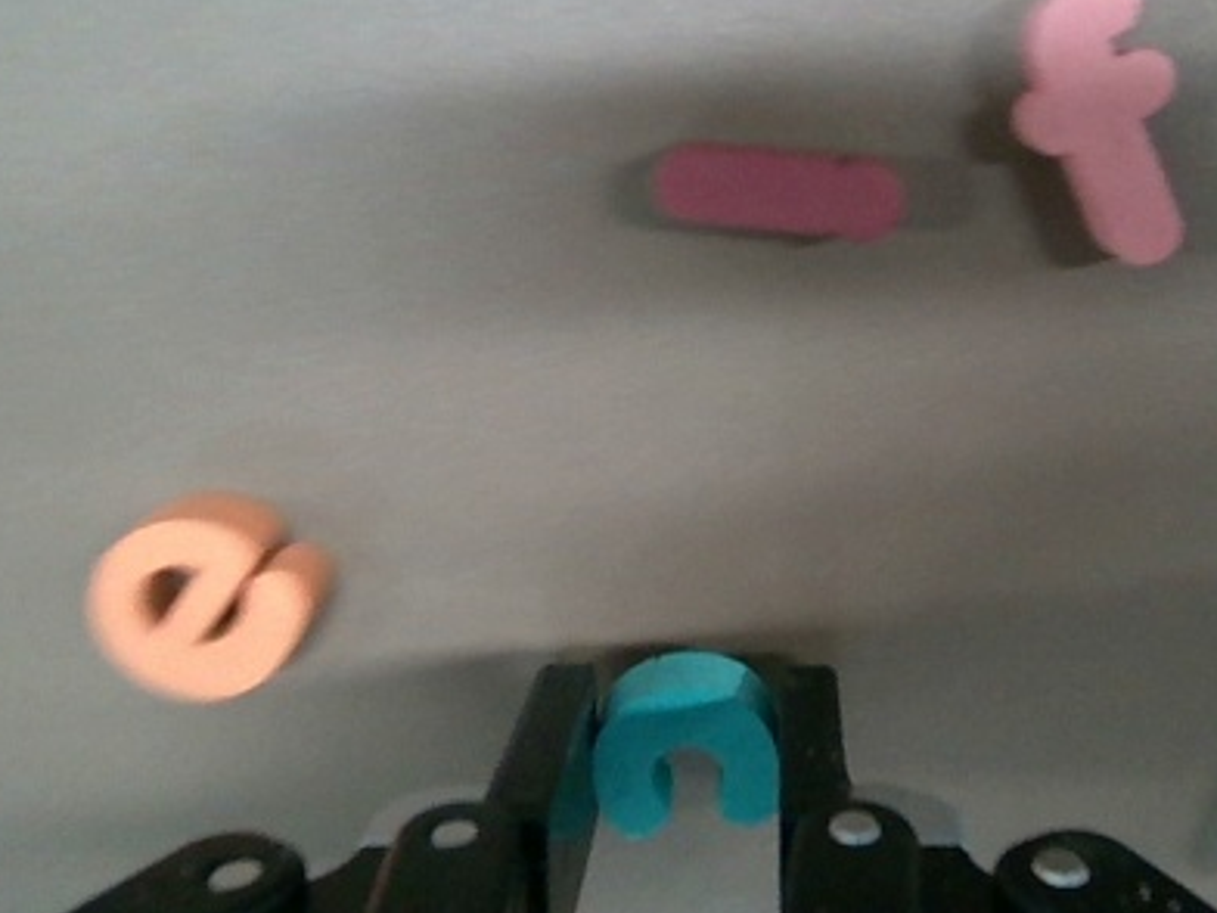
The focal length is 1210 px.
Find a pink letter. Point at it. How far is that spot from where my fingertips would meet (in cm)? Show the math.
Where the fingertips would meet: pixel (682, 735), depth ≈ 16.4 cm
Pink letter: pixel (1109, 116), depth ≈ 13.6 cm
Forward = object depth - fingertip depth = 13.6 - 16.4 = -2.8 cm
Right of the fingertips ≈ 5.0 cm
Down from the fingertips ≈ -8.1 cm
Total distance = √(forward² + right² + down²) = √((-2.8)² + 5.0² + (-8.1)²) = 9.9 cm
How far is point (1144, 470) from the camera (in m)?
0.153
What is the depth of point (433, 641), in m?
0.160
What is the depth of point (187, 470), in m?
0.154
